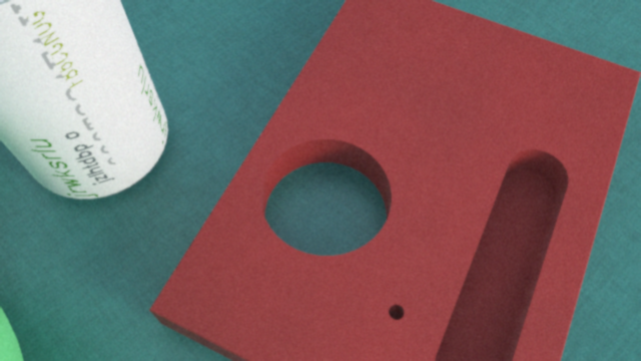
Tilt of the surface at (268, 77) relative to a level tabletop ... 0°
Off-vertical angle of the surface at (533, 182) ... 90°
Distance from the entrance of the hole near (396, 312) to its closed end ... 0.4 in
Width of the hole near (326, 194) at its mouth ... 2.2 in
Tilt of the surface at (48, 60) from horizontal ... 90°
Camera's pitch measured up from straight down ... 29°
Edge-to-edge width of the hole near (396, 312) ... 0.2 in
